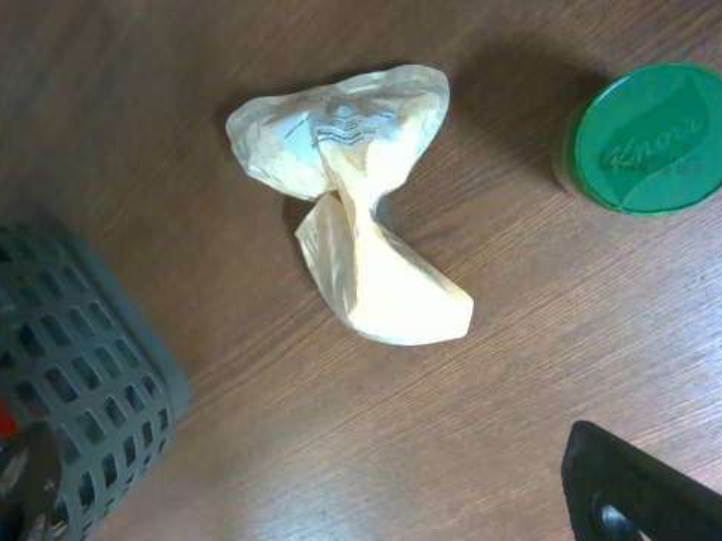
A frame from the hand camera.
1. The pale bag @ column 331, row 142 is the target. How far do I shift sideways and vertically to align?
0.3 in right, then 0.9 in up.
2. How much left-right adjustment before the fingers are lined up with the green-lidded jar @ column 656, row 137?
5.9 in right.
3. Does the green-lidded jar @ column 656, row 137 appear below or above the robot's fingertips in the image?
Above.
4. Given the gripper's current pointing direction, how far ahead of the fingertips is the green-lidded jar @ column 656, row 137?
5.8 in.
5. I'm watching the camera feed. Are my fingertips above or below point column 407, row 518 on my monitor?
Above.
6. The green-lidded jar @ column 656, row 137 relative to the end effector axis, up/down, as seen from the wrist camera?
1.4 in up.
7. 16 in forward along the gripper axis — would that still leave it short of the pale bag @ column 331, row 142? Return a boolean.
False
